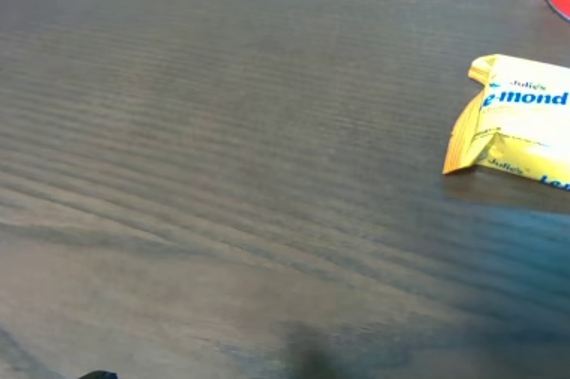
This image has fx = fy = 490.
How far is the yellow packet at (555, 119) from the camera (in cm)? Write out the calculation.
Real size: about 5.0 cm
Opposite edges: (545, 183), (564, 67)
Apparent size = sqrt((564 - 545)^2 + (183 - 67)^2) = 118 px
Distance = focal length * real size / apparent size = 490 * 5.0 / 118 = 20.8 cm
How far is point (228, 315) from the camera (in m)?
0.19
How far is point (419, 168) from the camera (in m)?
0.22
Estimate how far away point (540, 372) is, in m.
0.17
